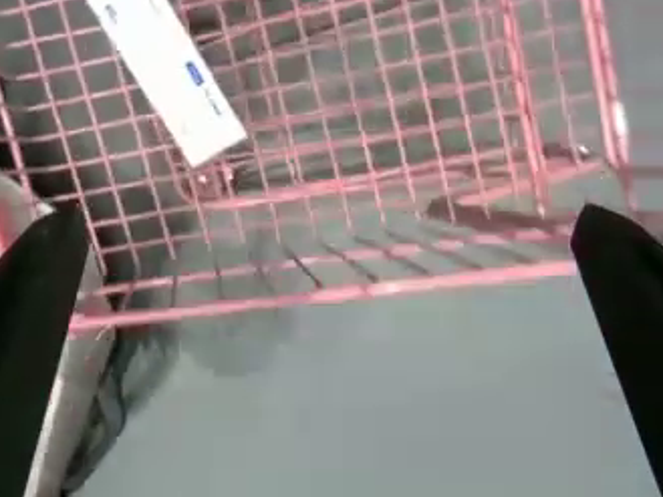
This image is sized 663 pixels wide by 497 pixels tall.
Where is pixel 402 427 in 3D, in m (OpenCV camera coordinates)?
(0.107, 0.288, 1.074)

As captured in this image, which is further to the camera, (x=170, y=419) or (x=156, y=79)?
(x=170, y=419)

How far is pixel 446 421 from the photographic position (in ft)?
3.525

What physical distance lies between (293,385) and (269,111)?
0.430 m

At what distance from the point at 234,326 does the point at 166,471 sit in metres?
0.283

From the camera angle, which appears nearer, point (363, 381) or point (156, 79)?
point (156, 79)

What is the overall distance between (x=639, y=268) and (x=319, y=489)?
41.47 inches

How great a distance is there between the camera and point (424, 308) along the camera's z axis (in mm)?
1026

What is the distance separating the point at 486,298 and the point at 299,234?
29.9 cm

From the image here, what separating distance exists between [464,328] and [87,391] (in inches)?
22.23

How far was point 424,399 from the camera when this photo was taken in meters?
1.063

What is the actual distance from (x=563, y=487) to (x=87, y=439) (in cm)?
75.8

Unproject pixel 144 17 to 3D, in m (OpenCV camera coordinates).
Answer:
(-0.118, -0.144, 0.405)

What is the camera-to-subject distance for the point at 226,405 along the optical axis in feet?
3.457

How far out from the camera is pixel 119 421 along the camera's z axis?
1021 mm

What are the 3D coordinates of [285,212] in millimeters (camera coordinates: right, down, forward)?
(-75, -54, 1012)

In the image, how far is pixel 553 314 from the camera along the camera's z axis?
1.041m

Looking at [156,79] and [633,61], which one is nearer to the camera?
[156,79]

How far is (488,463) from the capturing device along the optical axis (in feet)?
3.596

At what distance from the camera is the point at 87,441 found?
3.097ft

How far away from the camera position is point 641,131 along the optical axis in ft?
3.514
